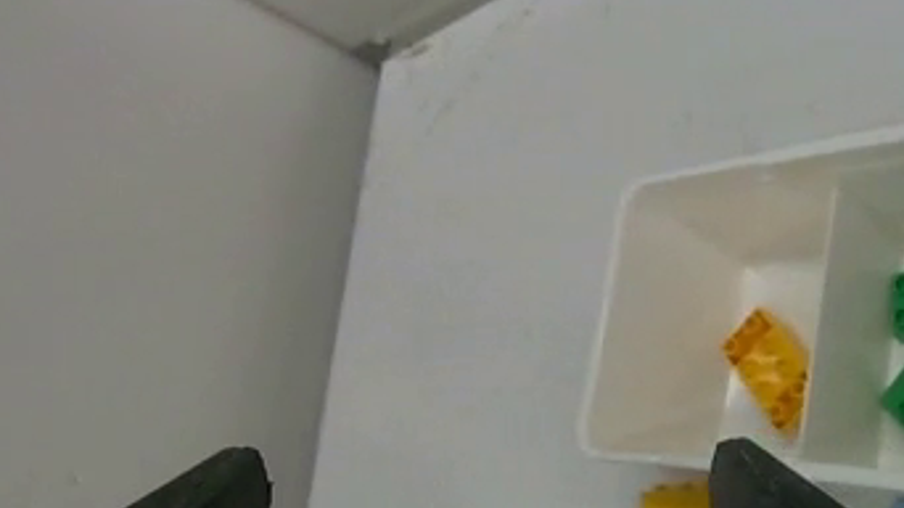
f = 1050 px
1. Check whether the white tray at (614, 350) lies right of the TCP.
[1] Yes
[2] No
1
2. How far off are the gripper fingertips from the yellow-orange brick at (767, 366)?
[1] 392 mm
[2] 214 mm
1
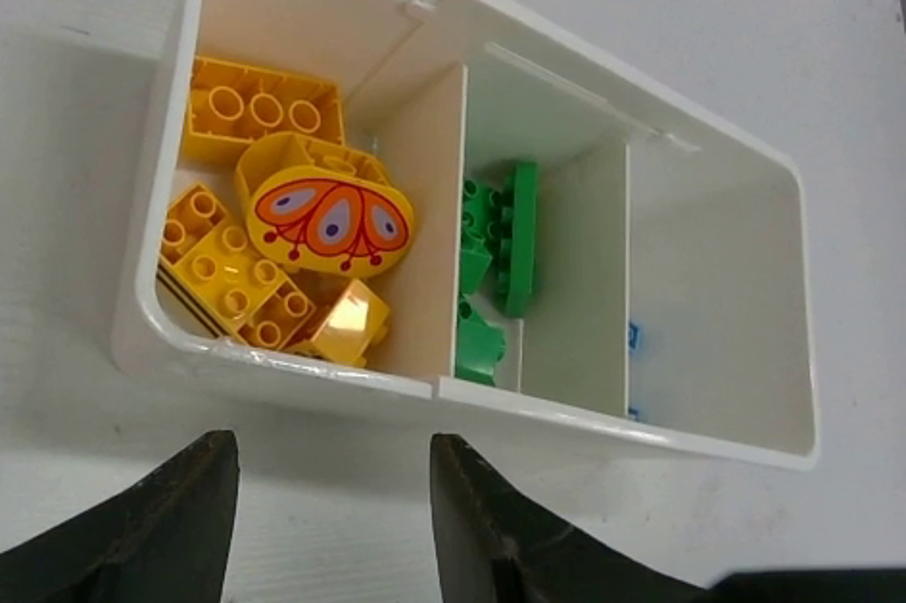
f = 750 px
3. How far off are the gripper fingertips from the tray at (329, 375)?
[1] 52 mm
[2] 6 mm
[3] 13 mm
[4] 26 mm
1
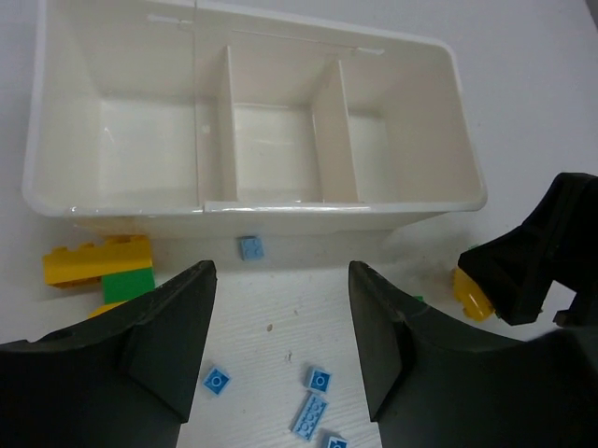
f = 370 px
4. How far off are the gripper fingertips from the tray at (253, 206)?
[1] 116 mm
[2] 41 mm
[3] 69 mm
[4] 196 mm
3
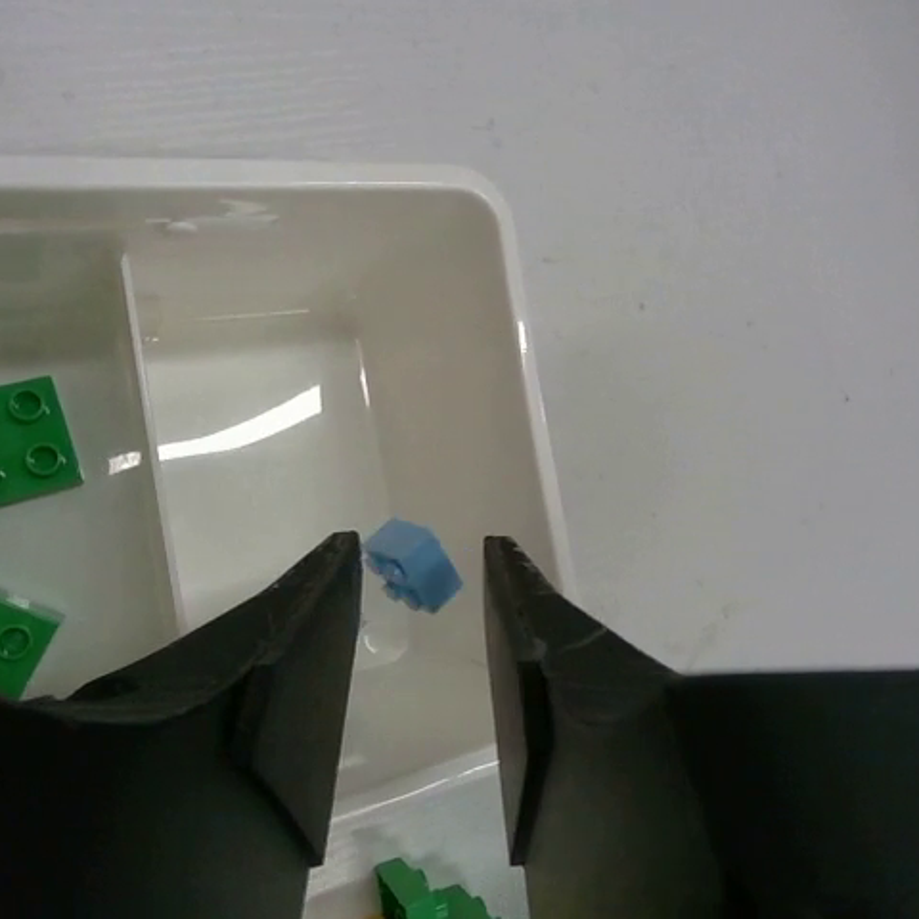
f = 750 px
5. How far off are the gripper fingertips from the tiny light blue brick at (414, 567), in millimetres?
10 mm
